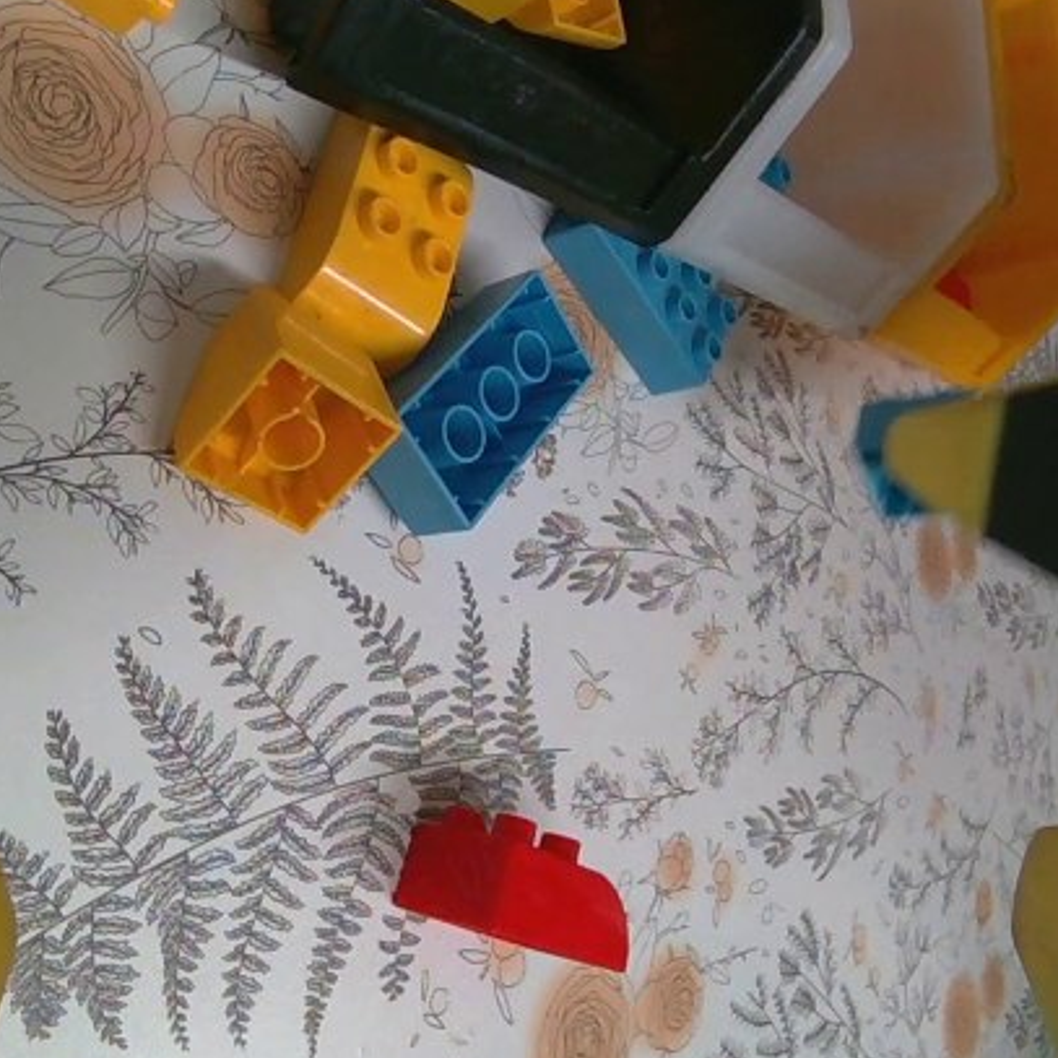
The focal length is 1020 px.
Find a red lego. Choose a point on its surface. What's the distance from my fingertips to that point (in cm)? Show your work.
Where the fingertips would meet: pixel (511, 879), depth ≈ 9.4 cm
Red lego: pixel (510, 882), depth ≈ 21.1 cm
Ahead = object depth - fingertip depth = 21.1 - 9.4 = 11.7 cm
Right of the fingertips ≈ 0.2 cm
Down from the fingertips ≈ 4.4 cm
Distance = √(ahead² + right² + down²) = √(11.7² + 0.2² + 4.4²) = 12.5 cm
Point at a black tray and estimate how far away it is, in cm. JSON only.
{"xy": [705, 53], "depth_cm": 26.4}
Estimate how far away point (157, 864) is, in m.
0.189
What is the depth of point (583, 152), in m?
0.248
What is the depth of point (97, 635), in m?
0.185
